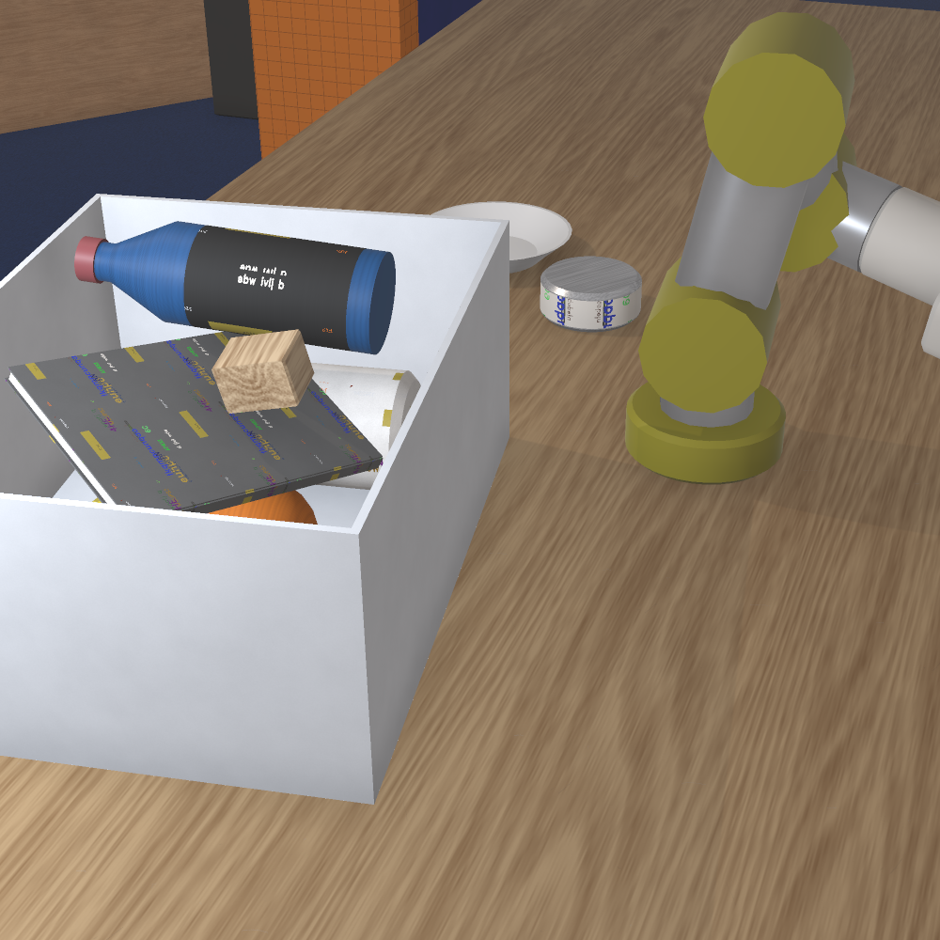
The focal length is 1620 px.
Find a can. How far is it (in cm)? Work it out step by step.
Position in the image: (590, 293)
Edge pixels: (540, 294), (640, 294)
Apparent size = 640 − 540 = 100 px
True size ≈ 8.2 cm
Depth = focal length × true size ÷ apparent size = 1620 × 8.2 ÷ 100 = 132.8 cm
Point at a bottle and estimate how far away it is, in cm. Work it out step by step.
Position in the image: (251, 282)
Edge pixels: (75, 257), (393, 305)
Apparent size = √((393 − 75)² + (305 − 257)²) = 322 px
True size ≈ 21.1 cm
Depth = focal length × true size ÷ apparent size = 1620 × 21.1 ÷ 322 = 106.2 cm
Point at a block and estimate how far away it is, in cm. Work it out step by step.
Position in the image: (263, 371)
Edge pixels: (214, 378), (311, 366)
Apparent size = √((311 − 214)² + (378 − 366)²) = 98 px
True size ≈ 6.0 cm
Depth = focal length × true size ÷ apparent size = 1620 × 6.0 ÷ 98 = 99.2 cm
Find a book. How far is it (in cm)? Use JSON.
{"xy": [183, 429], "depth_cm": 96.6}
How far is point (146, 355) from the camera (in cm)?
100.4
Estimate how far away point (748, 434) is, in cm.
111.7
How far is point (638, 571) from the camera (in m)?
1.037
